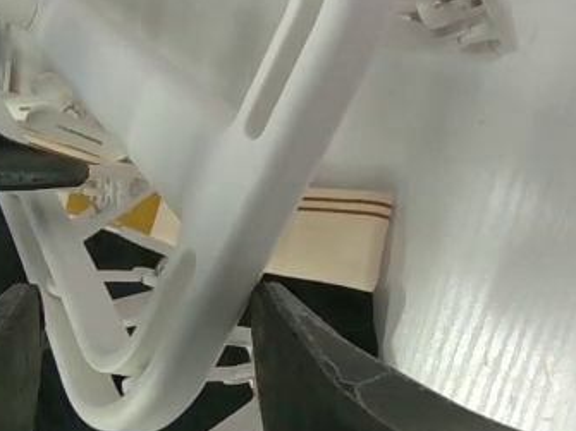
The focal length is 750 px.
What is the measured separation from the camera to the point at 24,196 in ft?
0.750

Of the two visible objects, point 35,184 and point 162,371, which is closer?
point 162,371

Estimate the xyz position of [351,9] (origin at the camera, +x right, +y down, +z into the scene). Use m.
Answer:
(0.011, -0.037, 0.136)

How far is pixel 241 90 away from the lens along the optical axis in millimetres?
313

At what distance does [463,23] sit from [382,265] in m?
0.086

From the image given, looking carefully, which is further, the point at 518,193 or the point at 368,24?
the point at 518,193

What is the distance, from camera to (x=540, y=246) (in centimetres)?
24.2

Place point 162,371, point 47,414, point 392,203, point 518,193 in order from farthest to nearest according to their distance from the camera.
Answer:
point 47,414 > point 392,203 > point 518,193 > point 162,371

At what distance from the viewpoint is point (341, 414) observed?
0.084 m

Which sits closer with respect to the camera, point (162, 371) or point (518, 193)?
point (162, 371)

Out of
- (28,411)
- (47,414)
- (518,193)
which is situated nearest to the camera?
(28,411)

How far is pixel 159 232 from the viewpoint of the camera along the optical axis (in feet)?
1.105

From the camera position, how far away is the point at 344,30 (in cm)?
13.5

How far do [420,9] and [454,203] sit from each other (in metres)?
0.067

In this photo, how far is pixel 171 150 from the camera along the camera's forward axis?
0.174 meters

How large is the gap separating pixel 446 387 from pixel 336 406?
18.4 centimetres

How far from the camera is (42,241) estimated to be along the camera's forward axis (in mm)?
217

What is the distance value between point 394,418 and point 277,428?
36 mm

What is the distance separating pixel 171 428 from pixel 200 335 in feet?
0.656

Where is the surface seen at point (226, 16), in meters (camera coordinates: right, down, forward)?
(-0.027, -0.085, 0.317)

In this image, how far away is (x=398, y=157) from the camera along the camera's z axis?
0.271 m

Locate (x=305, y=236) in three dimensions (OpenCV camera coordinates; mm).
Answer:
(5, 8, 285)

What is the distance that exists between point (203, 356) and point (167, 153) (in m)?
0.049
